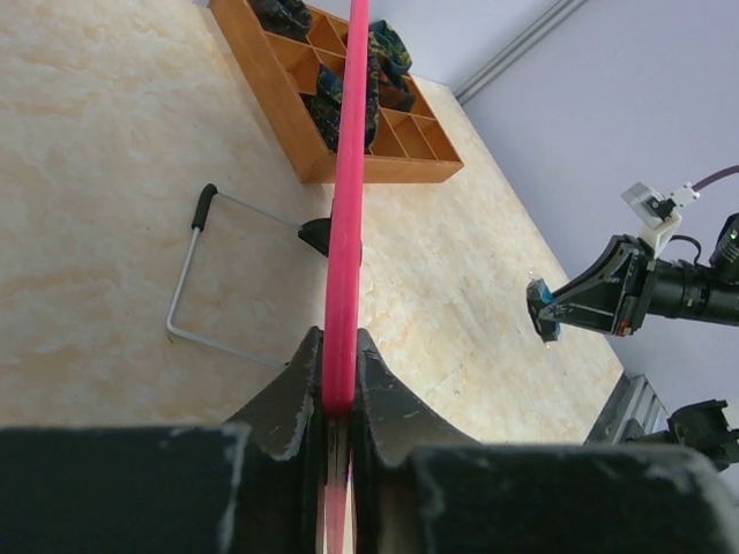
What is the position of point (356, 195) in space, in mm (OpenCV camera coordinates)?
(-3, -17, 107)

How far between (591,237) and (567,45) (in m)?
0.40

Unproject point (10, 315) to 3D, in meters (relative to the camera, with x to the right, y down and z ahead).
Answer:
(-0.209, 0.023, 0.275)

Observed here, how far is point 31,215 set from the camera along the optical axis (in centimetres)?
31.2

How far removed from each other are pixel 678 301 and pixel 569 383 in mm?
291

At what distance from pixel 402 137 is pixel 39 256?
546 mm

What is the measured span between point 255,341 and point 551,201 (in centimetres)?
89.7

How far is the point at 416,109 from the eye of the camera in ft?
2.69

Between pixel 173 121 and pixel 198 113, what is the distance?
0.119ft

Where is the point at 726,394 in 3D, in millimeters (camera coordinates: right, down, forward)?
(689, 227, 1000)

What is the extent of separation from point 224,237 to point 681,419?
702 millimetres

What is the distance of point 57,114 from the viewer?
0.36m

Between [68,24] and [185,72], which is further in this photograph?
[185,72]

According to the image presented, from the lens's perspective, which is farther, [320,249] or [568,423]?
[568,423]

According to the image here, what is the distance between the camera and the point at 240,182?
0.47m

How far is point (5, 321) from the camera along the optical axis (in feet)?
0.89

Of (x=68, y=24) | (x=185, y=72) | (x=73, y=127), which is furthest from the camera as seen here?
(x=185, y=72)

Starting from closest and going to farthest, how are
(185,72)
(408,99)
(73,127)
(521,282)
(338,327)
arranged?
1. (338,327)
2. (73,127)
3. (185,72)
4. (408,99)
5. (521,282)

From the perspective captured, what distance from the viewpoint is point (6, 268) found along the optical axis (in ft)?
0.94

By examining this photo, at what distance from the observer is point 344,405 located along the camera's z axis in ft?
0.31

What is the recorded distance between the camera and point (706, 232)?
97.0cm

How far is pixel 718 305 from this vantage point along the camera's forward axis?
53.4 centimetres
